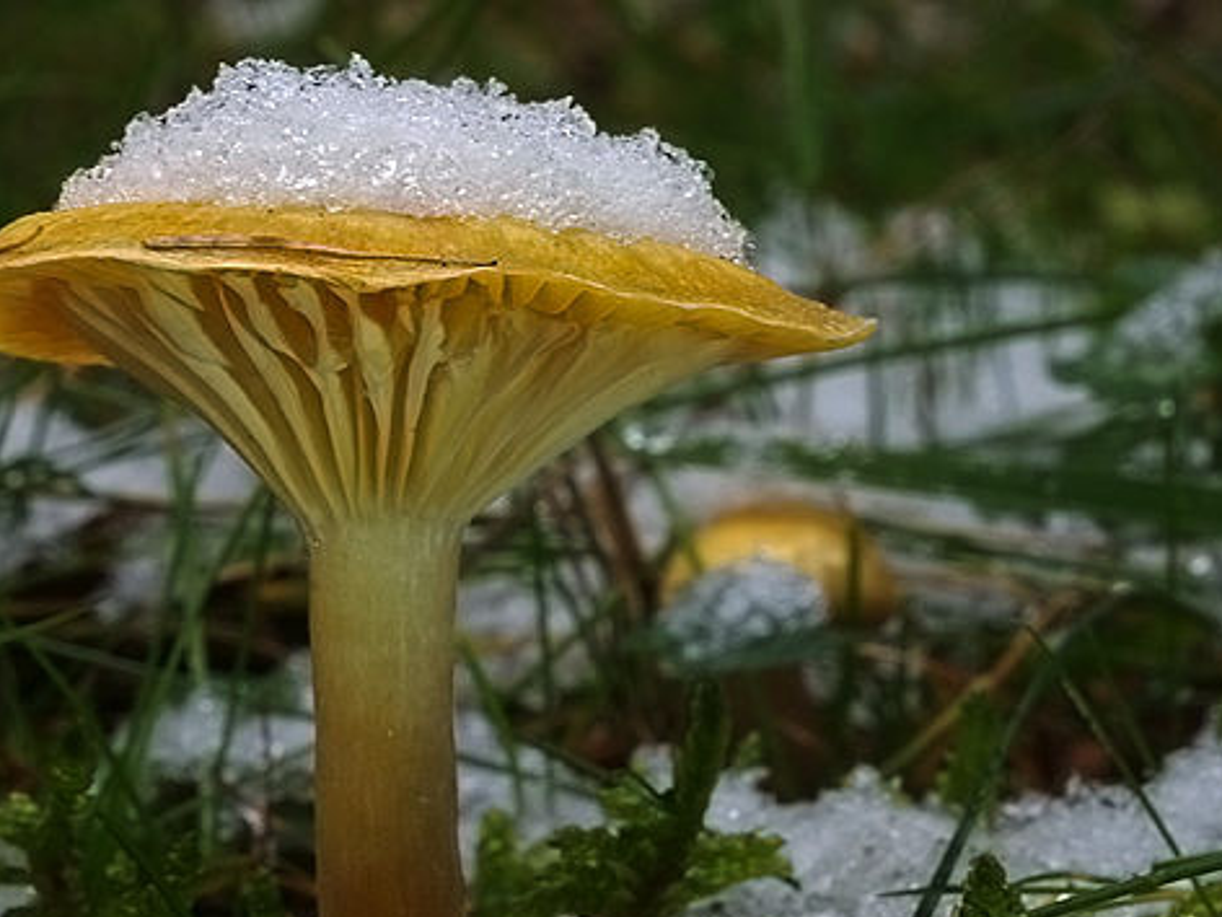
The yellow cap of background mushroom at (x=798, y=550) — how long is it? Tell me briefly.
close to 0.018 metres
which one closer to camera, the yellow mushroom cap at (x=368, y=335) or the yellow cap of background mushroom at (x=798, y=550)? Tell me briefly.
Looks like the yellow mushroom cap.
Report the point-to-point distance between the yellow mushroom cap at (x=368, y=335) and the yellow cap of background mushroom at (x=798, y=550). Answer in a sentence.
I get 0.093 metres.
